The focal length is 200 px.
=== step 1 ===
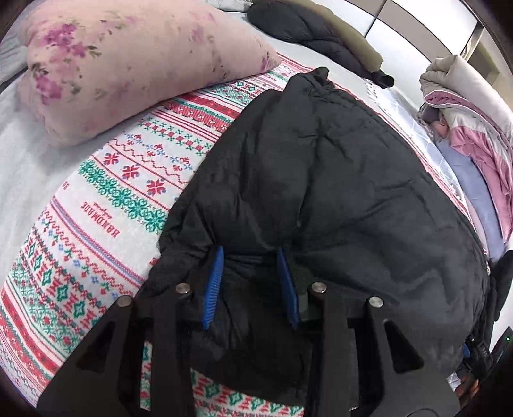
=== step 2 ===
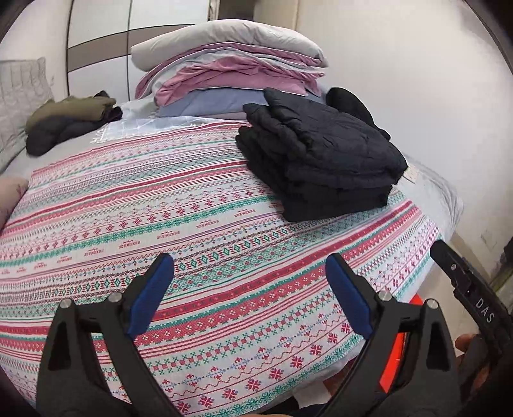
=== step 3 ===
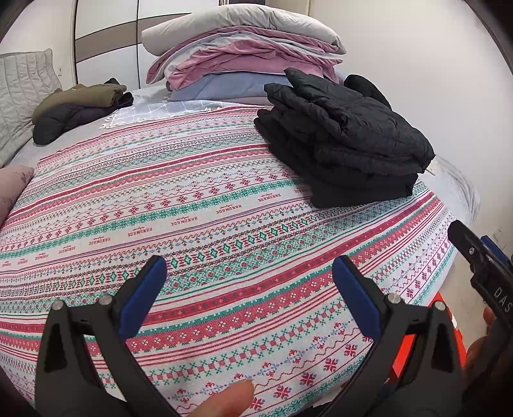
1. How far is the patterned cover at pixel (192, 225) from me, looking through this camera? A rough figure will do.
about 27 centimetres
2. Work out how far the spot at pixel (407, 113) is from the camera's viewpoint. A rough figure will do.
about 96 centimetres
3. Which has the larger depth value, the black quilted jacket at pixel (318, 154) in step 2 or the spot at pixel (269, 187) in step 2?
the spot at pixel (269, 187) in step 2
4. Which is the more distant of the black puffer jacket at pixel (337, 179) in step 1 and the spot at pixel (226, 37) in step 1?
the spot at pixel (226, 37) in step 1
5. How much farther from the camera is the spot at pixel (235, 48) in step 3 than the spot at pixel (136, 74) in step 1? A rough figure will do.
45 centimetres
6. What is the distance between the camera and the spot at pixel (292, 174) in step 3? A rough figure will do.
about 38 centimetres
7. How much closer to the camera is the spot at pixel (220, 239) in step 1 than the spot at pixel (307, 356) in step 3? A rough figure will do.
3 centimetres
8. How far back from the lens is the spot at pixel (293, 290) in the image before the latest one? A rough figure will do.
about 25 centimetres
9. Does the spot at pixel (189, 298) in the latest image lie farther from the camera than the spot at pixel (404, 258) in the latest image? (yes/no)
no
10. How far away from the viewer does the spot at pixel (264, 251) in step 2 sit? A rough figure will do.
about 29 centimetres
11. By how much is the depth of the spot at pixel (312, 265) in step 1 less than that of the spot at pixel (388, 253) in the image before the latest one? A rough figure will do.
19 centimetres
